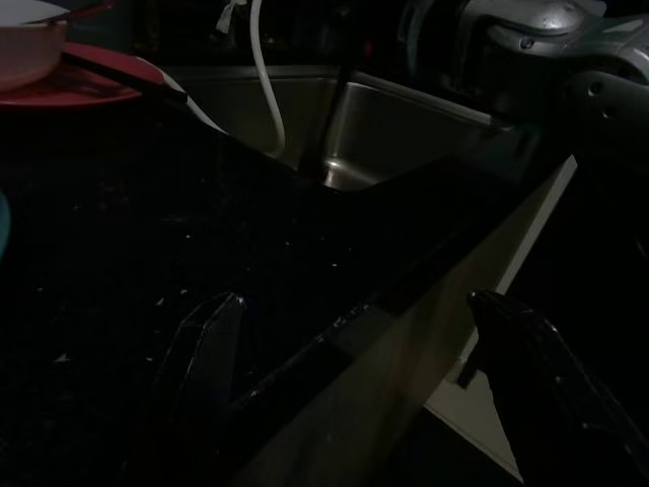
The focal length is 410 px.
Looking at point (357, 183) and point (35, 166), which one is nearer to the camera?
point (35, 166)

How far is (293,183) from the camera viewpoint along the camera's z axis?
0.271m

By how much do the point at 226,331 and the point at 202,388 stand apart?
1.8cm

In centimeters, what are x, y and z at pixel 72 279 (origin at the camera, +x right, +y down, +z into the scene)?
(-10.1, 1.6, 15.9)

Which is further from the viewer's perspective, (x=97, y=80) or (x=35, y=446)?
(x=97, y=80)

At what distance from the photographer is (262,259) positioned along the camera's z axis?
0.639ft

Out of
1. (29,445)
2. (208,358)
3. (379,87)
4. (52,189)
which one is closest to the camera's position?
(208,358)

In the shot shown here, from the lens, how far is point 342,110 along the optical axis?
77.7 cm

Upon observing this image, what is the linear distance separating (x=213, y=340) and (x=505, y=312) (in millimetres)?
64

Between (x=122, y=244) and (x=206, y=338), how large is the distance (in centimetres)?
12.3

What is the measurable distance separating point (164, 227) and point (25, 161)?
10.1 cm

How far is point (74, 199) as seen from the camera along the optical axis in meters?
0.205

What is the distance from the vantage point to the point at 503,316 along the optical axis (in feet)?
0.294

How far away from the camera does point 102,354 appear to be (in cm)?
13.4

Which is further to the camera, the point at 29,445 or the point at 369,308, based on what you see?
the point at 369,308

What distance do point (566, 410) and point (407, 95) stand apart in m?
0.736

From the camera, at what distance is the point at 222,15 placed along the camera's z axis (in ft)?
1.985

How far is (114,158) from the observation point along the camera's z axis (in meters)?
0.250

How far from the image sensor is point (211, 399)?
82 mm

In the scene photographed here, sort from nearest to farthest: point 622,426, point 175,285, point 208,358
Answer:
point 622,426
point 208,358
point 175,285

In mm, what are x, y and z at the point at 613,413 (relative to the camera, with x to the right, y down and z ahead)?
(45, 28, 65)

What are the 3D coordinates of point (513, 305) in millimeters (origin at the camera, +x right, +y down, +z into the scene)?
(41, 15, 91)

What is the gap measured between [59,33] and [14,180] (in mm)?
150
